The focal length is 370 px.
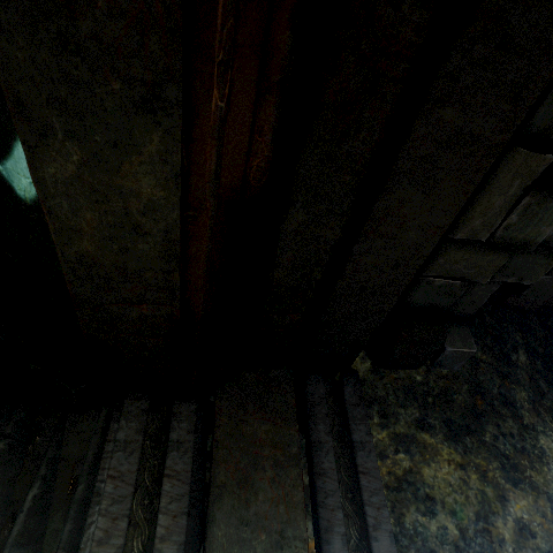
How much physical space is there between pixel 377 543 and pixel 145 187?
2.43 meters

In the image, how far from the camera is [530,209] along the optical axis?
86.9 inches

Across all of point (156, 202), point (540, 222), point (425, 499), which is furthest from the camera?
point (425, 499)

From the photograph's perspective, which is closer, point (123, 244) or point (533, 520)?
point (123, 244)

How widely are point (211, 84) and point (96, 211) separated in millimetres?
712

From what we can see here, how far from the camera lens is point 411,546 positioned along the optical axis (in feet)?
7.58

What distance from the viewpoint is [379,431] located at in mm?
2828

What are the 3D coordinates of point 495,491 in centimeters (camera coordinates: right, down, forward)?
(166, 162, 263)

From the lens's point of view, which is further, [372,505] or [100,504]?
[372,505]

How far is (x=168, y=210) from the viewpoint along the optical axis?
154cm

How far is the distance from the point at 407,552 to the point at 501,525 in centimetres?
77

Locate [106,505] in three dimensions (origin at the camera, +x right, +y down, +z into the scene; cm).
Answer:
(-97, 132, 209)

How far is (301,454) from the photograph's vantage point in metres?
2.62

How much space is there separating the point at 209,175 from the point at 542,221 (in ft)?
6.97

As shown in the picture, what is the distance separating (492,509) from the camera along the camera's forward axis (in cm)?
253

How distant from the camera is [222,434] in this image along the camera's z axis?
8.10 feet

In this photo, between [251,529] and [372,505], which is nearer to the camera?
[251,529]

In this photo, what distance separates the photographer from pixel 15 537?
7.94ft

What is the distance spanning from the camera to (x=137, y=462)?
2.27 metres

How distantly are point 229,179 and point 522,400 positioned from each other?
3393mm

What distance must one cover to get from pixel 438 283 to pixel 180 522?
230 cm

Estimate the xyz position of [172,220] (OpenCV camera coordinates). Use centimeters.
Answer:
(-43, -23, 157)

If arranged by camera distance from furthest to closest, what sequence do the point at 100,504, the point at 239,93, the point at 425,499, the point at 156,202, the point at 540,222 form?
1. the point at 425,499
2. the point at 540,222
3. the point at 100,504
4. the point at 156,202
5. the point at 239,93
